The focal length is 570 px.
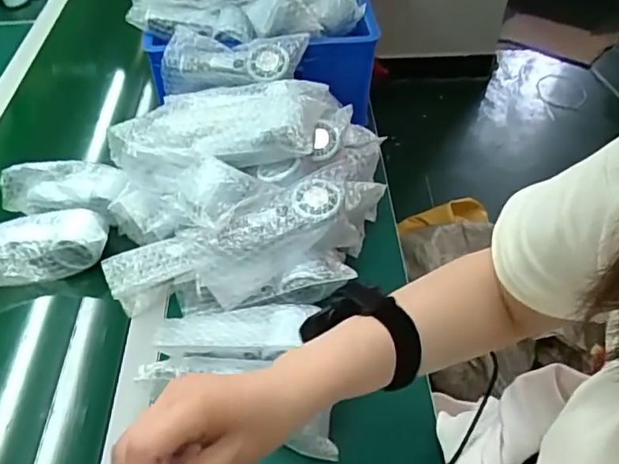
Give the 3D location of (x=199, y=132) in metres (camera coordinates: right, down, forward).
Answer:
(-0.136, -0.121, 0.690)

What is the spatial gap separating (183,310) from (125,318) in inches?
2.71

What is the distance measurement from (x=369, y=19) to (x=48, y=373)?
64.4cm

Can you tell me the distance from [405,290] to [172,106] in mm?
456

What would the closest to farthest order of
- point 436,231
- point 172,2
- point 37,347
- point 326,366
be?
point 326,366
point 37,347
point 172,2
point 436,231

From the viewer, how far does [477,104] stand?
213.9 cm

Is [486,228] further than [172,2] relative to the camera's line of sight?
Yes

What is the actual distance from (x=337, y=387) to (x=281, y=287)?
0.299 meters

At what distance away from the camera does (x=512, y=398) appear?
0.477 meters

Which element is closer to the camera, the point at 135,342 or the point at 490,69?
the point at 135,342

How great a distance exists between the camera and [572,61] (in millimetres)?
2278

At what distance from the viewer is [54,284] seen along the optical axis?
730 mm

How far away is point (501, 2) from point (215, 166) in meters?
1.747

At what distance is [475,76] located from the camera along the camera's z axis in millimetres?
2200

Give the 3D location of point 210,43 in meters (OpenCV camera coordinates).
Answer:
(-0.138, -0.263, 0.786)

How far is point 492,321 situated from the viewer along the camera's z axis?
413 millimetres

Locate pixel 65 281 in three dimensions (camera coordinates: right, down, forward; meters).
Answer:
(-0.323, 0.065, 0.735)

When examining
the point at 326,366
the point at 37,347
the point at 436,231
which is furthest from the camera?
the point at 436,231

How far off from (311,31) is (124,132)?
0.927 feet

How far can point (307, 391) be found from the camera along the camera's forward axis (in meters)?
0.341

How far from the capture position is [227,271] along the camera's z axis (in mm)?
643

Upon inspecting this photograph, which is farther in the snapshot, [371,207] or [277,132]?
[371,207]

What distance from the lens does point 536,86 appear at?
219.9cm
